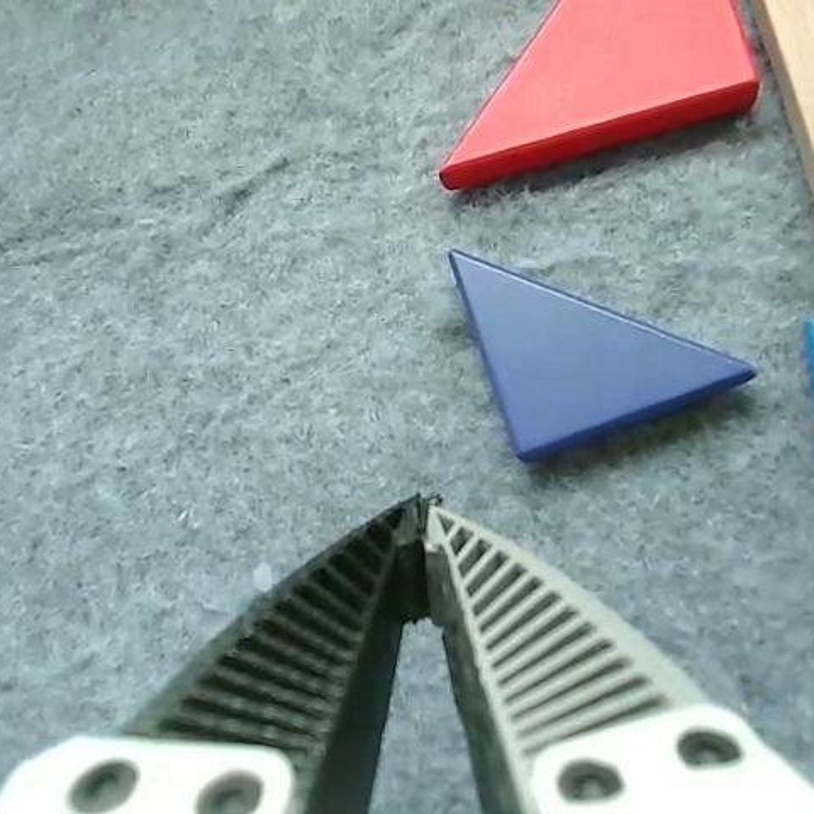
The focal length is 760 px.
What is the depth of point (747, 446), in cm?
14.4
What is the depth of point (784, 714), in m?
0.132
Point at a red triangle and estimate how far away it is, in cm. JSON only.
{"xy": [613, 72], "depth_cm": 16.2}
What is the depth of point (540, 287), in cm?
15.2
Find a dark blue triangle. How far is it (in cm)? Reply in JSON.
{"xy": [579, 372], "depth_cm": 14.6}
